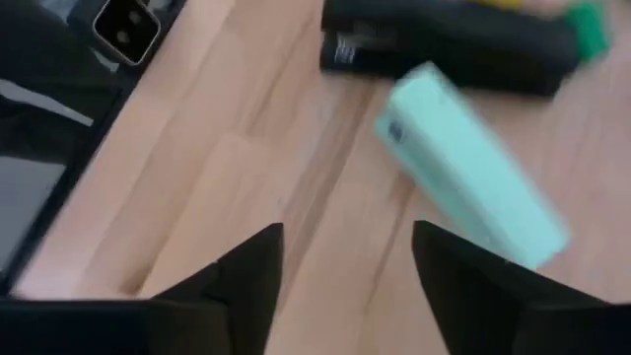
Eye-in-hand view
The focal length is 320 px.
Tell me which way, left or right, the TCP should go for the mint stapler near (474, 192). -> Right
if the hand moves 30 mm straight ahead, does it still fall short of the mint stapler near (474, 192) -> Yes
